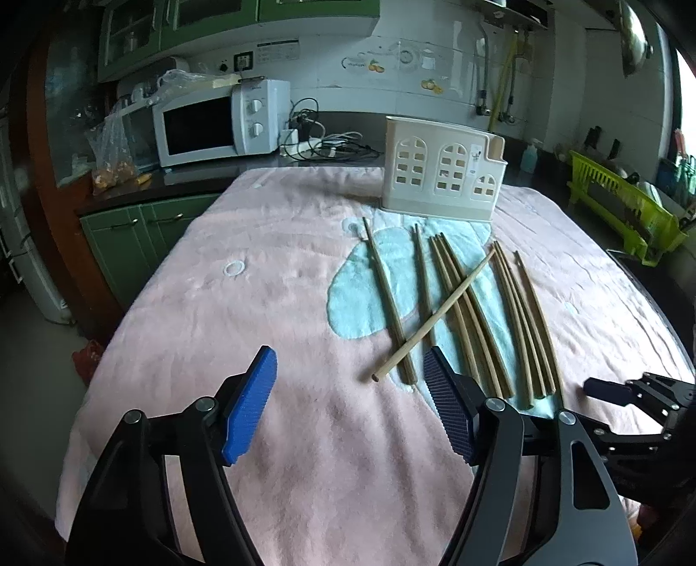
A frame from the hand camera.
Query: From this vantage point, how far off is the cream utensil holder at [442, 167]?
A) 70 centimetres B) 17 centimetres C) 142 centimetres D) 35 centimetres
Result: D
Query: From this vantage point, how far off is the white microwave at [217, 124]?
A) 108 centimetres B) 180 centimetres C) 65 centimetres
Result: C
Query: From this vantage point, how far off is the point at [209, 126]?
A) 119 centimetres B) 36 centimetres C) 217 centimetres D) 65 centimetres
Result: D
